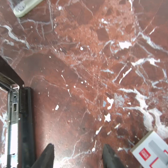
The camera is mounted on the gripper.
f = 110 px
The approach depth from the fingertips to the shiny metal rail at [13, 131] is about 4.9 centimeters.
The lateral offset of the shiny metal rail at [13, 131] from the gripper fingertips is 8.6 centimeters left.
The gap from the gripper tips to the black stapler at [26, 122] is around 10.8 centimeters.
